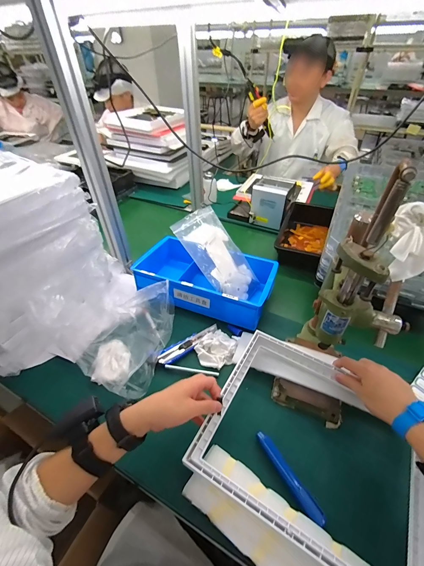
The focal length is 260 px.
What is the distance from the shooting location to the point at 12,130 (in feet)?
6.628

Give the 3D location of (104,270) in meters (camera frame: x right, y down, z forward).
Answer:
(-0.246, -0.029, 0.597)

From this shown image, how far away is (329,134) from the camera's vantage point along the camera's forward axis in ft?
3.923

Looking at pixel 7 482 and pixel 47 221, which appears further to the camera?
pixel 47 221

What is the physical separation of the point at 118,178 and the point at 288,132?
837mm

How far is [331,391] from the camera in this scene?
48.7 centimetres

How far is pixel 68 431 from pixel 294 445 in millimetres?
378

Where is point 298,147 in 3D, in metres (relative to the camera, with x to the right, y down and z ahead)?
(0.427, -0.665, 1.283)

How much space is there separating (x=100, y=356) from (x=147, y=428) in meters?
0.255

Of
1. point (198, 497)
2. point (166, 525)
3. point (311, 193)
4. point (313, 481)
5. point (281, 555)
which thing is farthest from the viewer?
point (311, 193)

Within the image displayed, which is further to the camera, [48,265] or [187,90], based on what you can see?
[187,90]

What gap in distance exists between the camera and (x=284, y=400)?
502 mm

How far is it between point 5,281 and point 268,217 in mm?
771

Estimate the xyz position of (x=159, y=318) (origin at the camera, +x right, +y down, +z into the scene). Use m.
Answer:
(-0.128, 0.087, 0.638)

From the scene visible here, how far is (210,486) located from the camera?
392 mm

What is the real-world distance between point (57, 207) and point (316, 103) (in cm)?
122.6

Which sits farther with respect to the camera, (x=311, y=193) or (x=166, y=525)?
(x=311, y=193)

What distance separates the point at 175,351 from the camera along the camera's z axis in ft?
1.906

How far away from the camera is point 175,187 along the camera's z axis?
1219 mm

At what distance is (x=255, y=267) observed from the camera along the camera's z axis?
72.4cm

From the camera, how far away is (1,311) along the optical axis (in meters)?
0.508

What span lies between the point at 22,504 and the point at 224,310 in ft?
1.495

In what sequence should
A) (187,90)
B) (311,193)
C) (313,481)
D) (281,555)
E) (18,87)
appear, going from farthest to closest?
(18,87)
(311,193)
(187,90)
(313,481)
(281,555)
